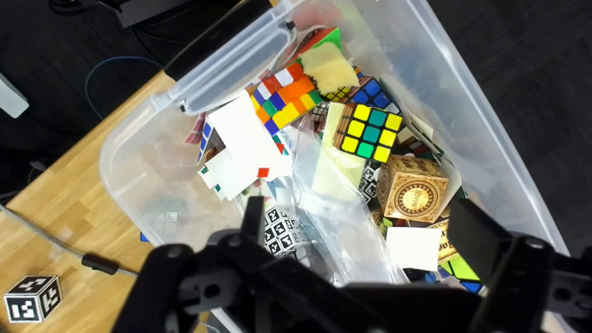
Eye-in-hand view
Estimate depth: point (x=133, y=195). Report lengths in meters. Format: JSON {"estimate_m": 0.292}
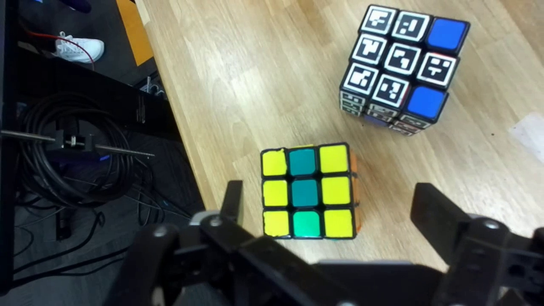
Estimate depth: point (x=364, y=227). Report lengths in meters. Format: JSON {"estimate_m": 0.220}
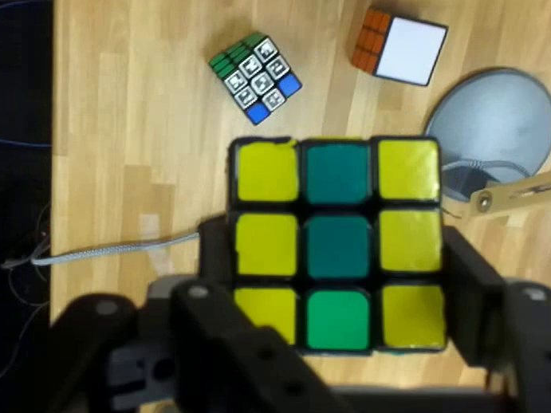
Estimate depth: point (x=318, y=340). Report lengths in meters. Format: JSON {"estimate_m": 0.148}
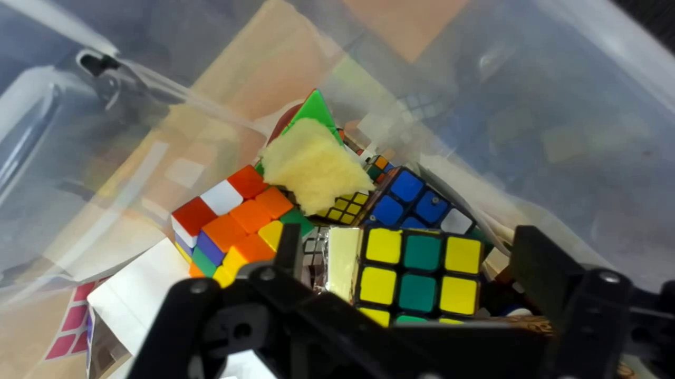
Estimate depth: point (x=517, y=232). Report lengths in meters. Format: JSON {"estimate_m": 0.157}
